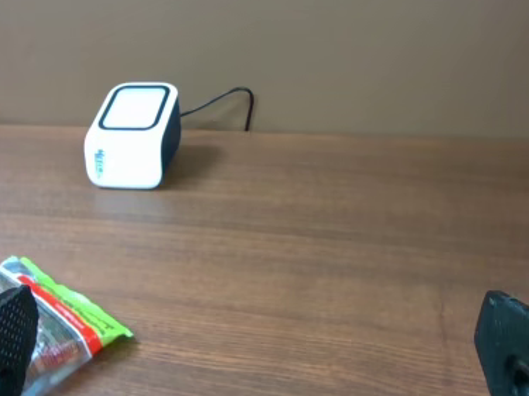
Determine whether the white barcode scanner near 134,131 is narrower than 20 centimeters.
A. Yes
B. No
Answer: A.
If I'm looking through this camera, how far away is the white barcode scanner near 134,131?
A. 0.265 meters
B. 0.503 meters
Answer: B.
